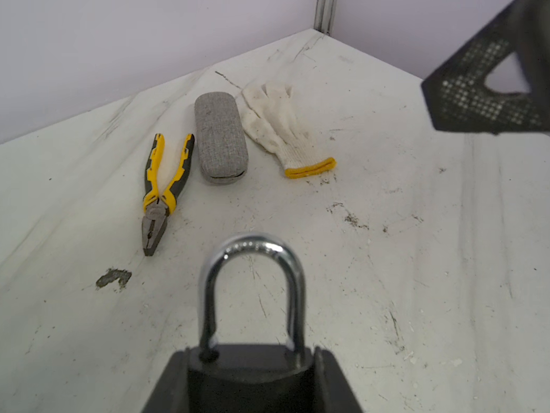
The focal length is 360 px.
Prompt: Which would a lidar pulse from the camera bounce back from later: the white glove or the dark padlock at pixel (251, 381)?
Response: the white glove

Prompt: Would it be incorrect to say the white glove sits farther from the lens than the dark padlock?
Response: no

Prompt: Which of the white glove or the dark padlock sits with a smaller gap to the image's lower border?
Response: the dark padlock

